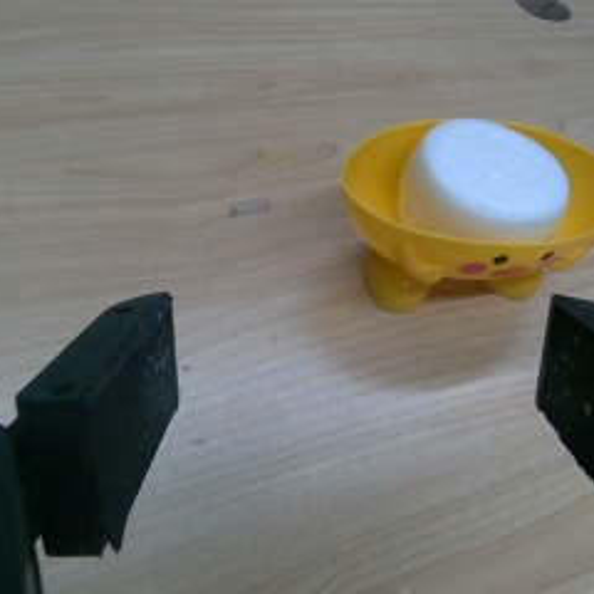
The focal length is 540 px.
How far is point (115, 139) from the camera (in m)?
0.28
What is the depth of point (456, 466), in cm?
20.4
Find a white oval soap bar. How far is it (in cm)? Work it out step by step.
Position in the image: (483, 176)
Endpoints: (405, 168), (566, 191)
Size in pixels = sqrt((566 - 405)^2 + (191 - 168)^2) = 163 px
Physical size: about 6.3 cm
Depth = focal length * physical size / size in pixels = 540 * 6.3 / 163 = 20.9 cm
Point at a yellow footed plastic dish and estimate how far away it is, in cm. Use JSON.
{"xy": [374, 186], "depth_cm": 23.0}
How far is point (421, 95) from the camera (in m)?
0.35
